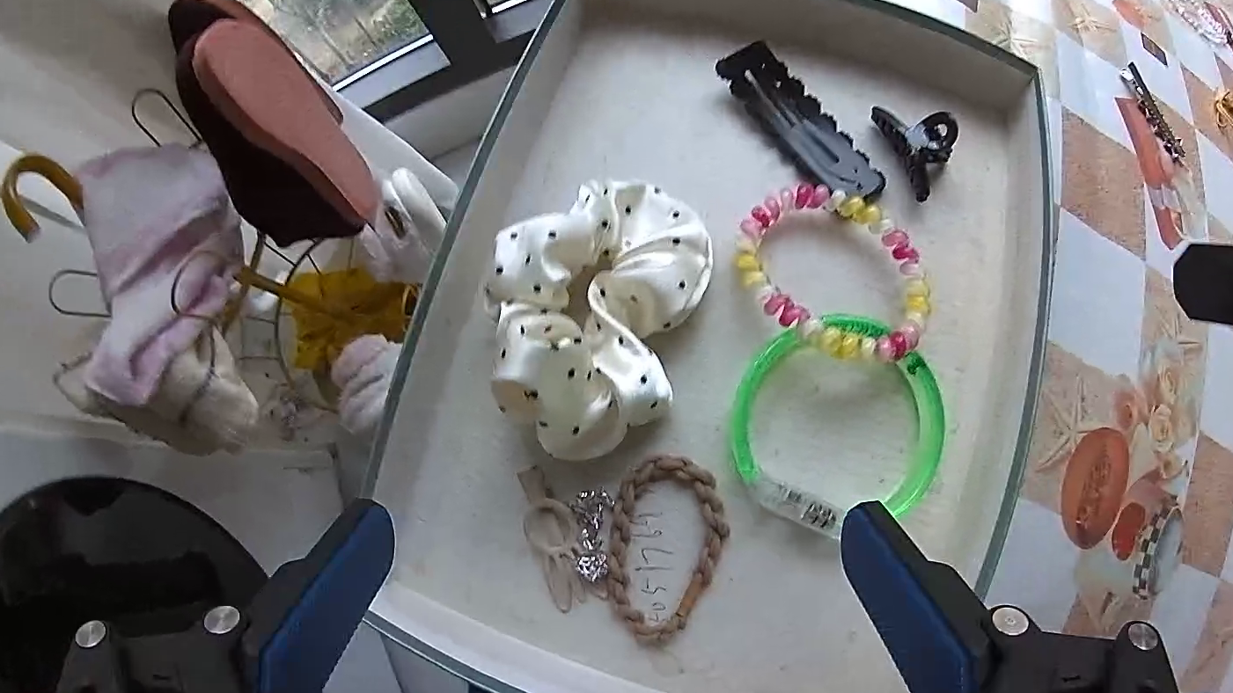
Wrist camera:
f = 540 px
The white dotted scrunchie is approximately 5.6 cm in width.
Looking through the camera, the black clip located at (779, 102) is about 19.8 cm away.
The depth at the white dotted scrunchie is 15.0 cm.
